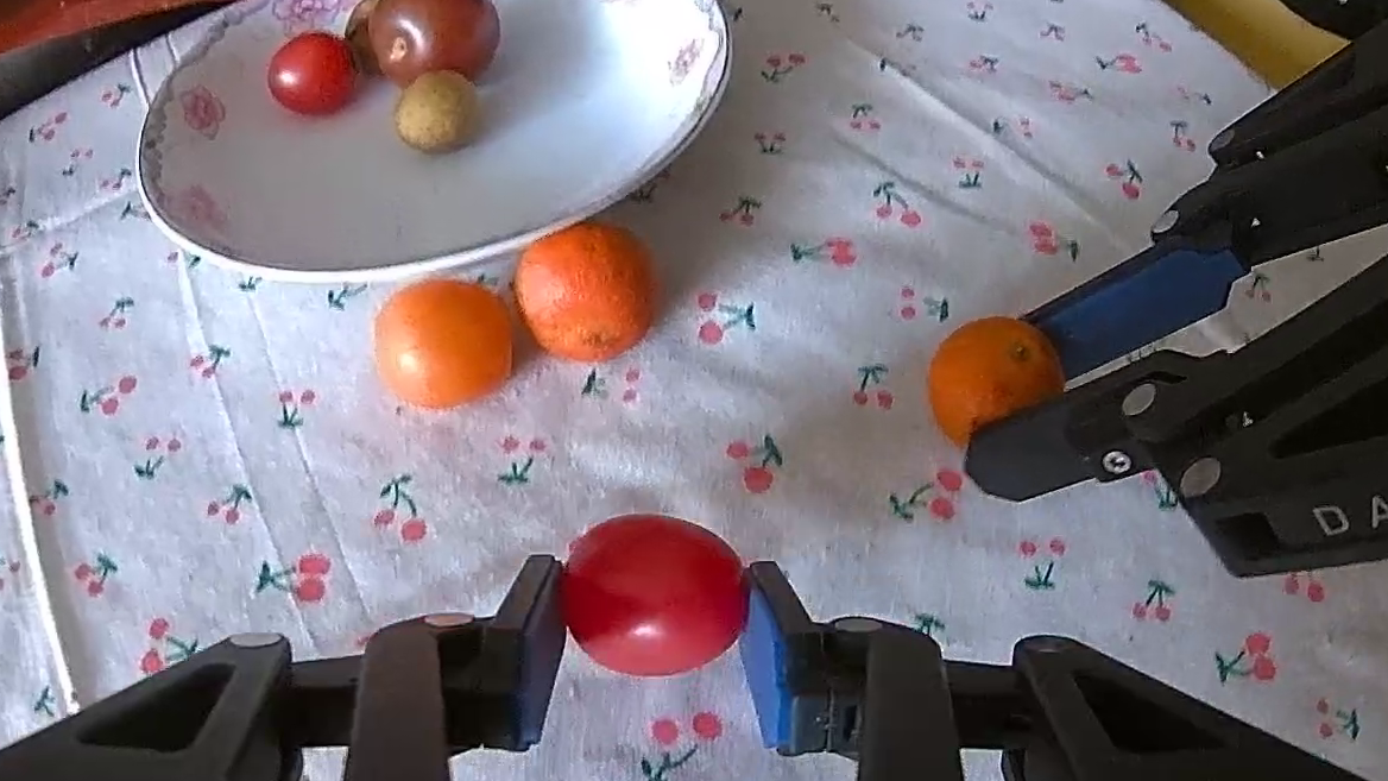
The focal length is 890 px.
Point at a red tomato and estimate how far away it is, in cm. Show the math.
Position in the image: (655, 597)
Endpoints: (654, 516), (654, 675)
Apparent span = 675 - 516 = 159 px
True span: about 2.8 cm
Depth = focal length * true span / apparent span = 890 * 2.8 / 159 = 15.7 cm
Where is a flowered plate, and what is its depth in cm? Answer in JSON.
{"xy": [609, 71], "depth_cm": 27.8}
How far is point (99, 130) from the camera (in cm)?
28.6
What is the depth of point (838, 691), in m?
0.106
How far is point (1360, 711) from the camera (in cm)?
14.9
